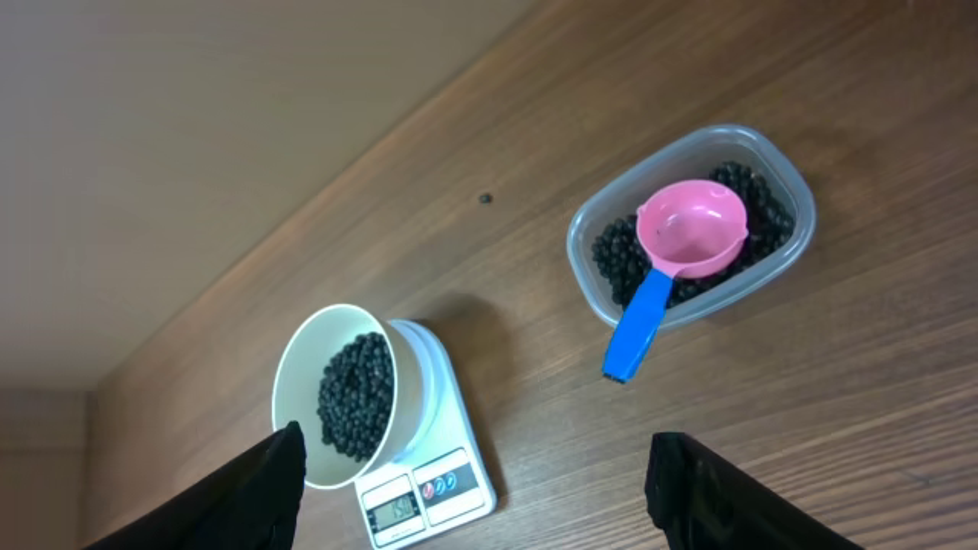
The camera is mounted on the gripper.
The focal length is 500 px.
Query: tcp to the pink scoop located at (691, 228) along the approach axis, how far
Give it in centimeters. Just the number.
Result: 28
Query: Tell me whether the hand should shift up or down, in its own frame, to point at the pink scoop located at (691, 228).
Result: down
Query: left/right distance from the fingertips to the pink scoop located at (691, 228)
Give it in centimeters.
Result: right: 15
